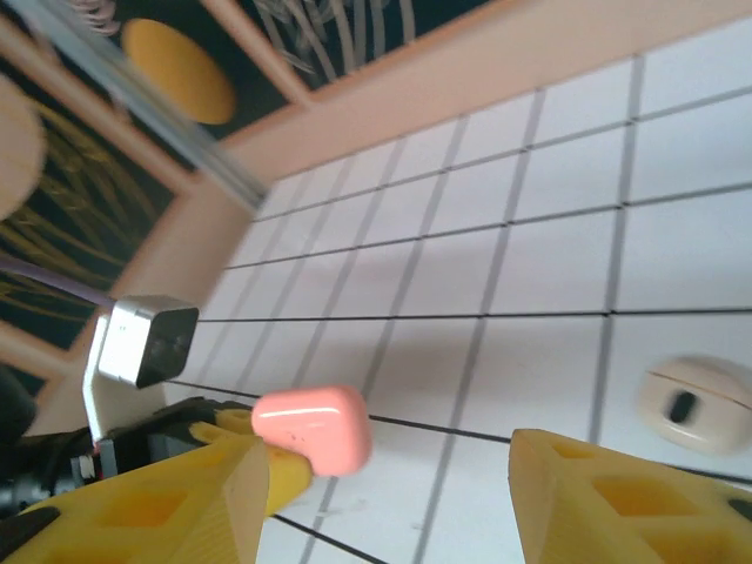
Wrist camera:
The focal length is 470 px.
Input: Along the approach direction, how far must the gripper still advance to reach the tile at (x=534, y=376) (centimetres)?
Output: Close to 20.2 centimetres.
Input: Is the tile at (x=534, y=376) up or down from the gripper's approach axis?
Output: Move down.
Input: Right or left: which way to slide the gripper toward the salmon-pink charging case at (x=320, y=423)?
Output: From what I can see, left.
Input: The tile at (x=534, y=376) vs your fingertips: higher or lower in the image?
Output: The tile at (x=534, y=376) is higher in the image.
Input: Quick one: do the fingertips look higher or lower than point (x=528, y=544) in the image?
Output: In the image, the fingertips appear higher than point (x=528, y=544).
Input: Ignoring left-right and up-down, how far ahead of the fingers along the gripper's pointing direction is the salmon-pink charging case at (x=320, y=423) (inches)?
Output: 3.8 inches forward.
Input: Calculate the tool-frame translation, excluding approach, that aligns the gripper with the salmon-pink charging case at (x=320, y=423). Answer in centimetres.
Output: Move 2.8 centimetres left and 8.1 centimetres down.
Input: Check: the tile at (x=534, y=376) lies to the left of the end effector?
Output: no
